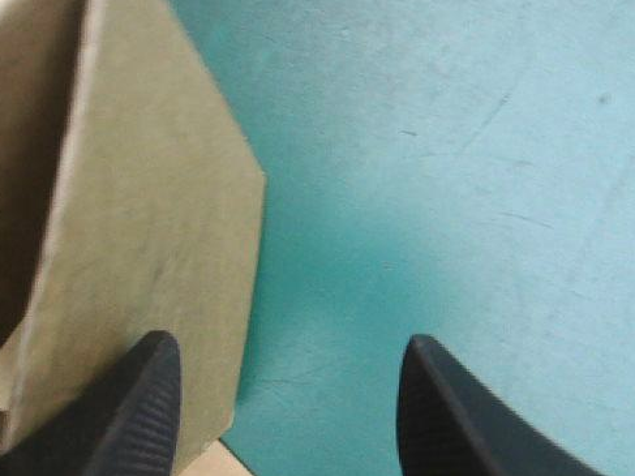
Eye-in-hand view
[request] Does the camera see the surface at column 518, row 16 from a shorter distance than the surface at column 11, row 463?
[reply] no
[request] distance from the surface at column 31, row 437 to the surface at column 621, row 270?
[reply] ~231 mm
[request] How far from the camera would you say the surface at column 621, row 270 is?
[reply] ~255 mm
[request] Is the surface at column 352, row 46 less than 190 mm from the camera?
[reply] no
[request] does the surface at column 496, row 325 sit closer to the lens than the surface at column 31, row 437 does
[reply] no
